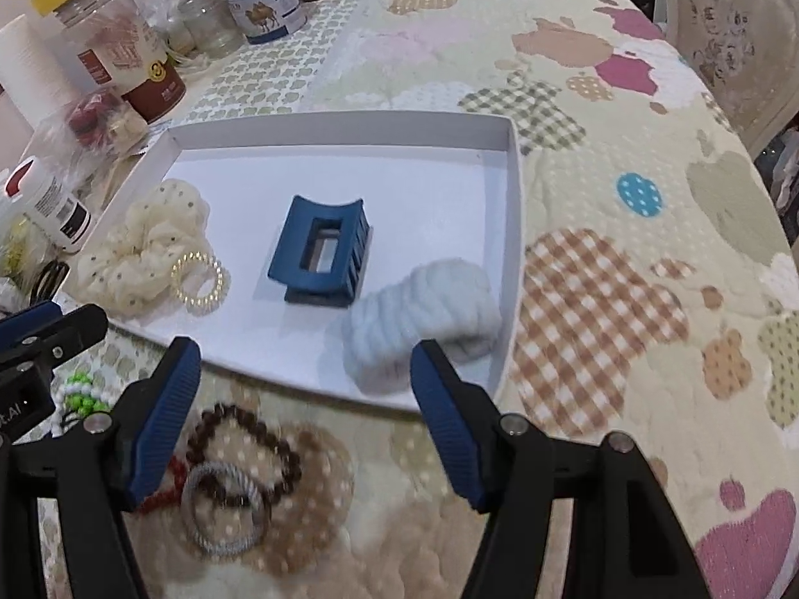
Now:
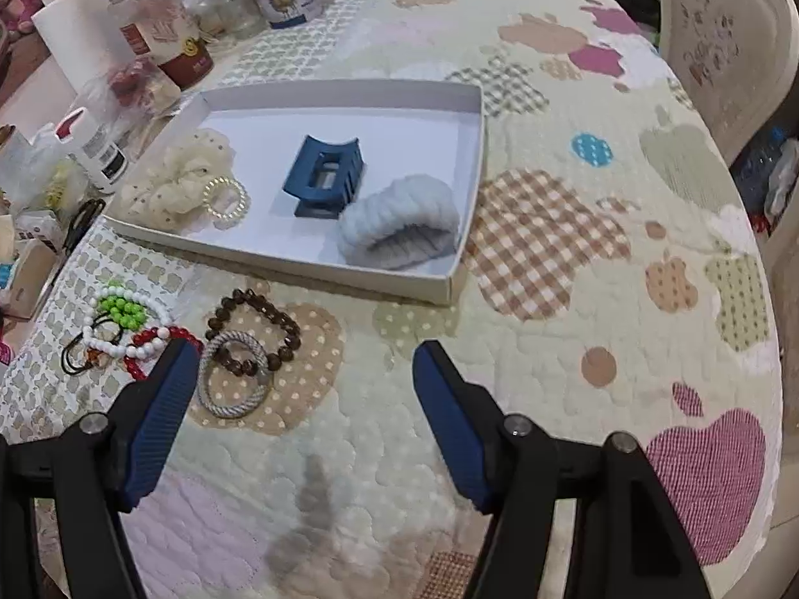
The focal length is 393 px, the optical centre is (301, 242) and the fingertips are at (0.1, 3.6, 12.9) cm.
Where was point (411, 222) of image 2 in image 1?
[442, 337]
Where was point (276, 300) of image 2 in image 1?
[268, 417]
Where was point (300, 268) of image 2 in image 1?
[296, 388]
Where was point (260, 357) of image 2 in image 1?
[253, 495]
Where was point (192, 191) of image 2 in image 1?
[158, 268]
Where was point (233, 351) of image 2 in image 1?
[221, 479]
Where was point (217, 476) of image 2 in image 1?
out of view
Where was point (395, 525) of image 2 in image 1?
out of view
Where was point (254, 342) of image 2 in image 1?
[245, 476]
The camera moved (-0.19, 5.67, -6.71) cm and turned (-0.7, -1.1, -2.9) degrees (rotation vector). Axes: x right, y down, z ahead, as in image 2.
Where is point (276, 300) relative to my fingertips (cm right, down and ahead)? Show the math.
Same point in image 1: (268, 417)
Lens distortion: too large to triangulate
Estimated depth ~ 28.2 cm
Right of the camera = (x - centre x) * depth / focal length = (276 - 301) * 28.2 / 393 = -1.8 cm
Down from the camera = (y - centre y) * depth / focal length = (300 - 242) * 28.2 / 393 = 4.2 cm
Offset = (right, down, depth) - fingertips = (-1.8, 4.2, 28.2) - (0.1, 3.6, 12.9) = (-1.9, 0.6, 15.3) cm
If I closed now, would that point be between the fingertips? no
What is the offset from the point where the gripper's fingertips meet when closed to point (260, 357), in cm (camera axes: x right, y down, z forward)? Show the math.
Same point in image 1: (253, 495)
Lens distortion: too large to triangulate
Estimated depth ~ 24.4 cm
Right of the camera ~ -2.6 cm
Down from the camera ~ 7.4 cm
Offset = (right, down, depth) - fingertips = (-2.6, 7.4, 24.4) - (0.1, 3.6, 12.9) = (-2.7, 3.8, 11.5) cm
If I closed now, would that point be between the fingertips? no
